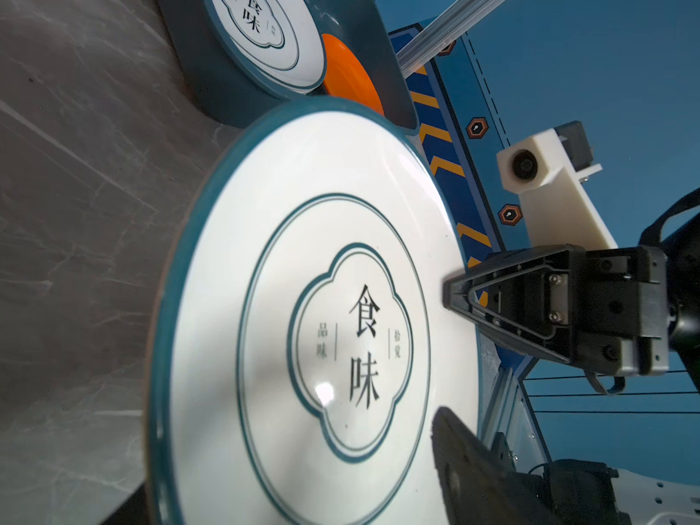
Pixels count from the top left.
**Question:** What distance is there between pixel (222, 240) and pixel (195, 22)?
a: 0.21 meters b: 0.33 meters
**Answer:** a

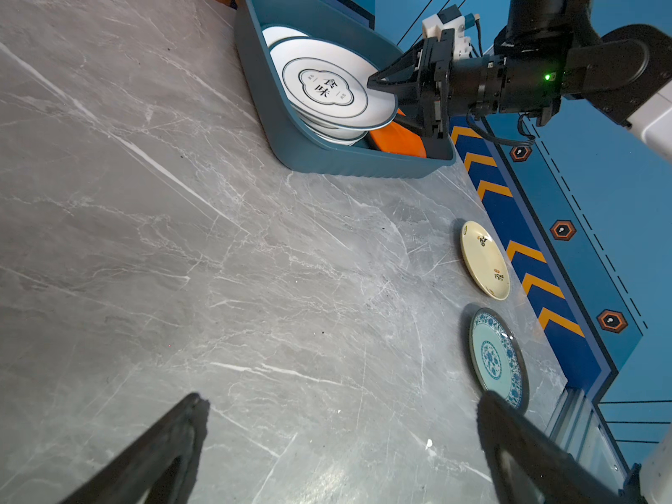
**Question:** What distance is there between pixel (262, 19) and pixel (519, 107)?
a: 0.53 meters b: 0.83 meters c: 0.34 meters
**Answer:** c

